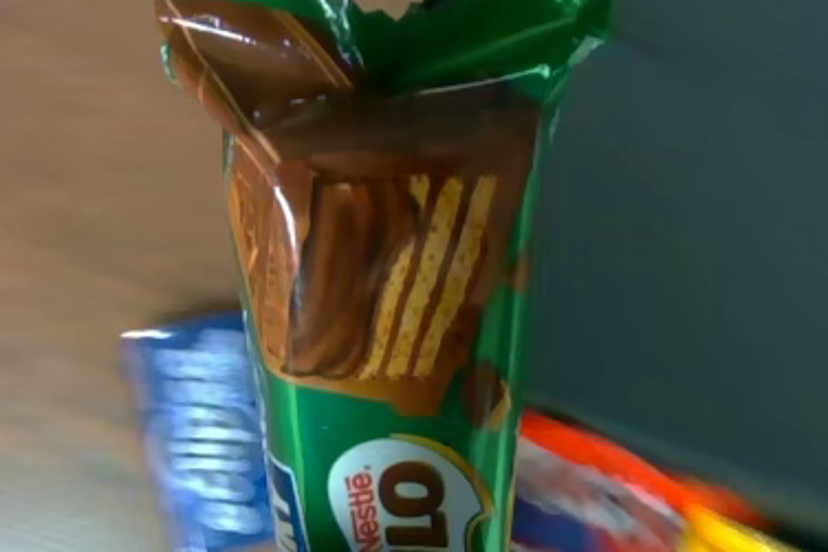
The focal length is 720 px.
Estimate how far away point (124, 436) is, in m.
0.253
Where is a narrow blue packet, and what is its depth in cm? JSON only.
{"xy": [190, 357], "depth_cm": 23.8}
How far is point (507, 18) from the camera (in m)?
0.064
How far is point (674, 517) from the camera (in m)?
0.234
